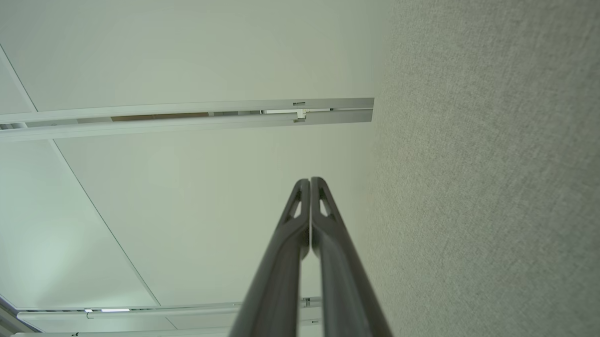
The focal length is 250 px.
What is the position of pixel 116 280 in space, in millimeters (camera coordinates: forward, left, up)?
(1118, 842, -515)

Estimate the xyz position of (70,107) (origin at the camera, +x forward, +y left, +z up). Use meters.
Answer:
(0.695, 0.666, 0.177)

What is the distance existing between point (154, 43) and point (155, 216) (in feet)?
1.993

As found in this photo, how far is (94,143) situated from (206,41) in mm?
489

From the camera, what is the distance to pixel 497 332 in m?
0.161

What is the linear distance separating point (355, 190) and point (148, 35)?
30.53 inches

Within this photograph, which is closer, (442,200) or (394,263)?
(442,200)

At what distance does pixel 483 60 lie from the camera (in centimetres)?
16.3

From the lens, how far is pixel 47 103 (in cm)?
68.2

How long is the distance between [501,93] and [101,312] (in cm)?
179.1

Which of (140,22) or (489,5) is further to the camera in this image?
(140,22)

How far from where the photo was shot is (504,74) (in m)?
0.147

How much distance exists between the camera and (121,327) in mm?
1339

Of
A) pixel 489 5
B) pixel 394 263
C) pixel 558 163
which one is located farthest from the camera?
pixel 394 263

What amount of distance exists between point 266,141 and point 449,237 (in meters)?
0.638

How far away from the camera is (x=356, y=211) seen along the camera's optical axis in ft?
3.116

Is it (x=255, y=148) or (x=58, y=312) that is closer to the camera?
(x=255, y=148)

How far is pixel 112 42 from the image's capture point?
0.612 metres

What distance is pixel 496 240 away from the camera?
0.159m

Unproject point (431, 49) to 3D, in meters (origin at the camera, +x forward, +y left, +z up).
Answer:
(0.222, -0.121, 0.109)

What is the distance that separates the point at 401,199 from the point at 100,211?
1058mm

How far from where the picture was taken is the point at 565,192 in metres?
0.116

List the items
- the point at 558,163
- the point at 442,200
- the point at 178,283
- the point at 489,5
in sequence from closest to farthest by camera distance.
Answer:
the point at 558,163, the point at 489,5, the point at 442,200, the point at 178,283
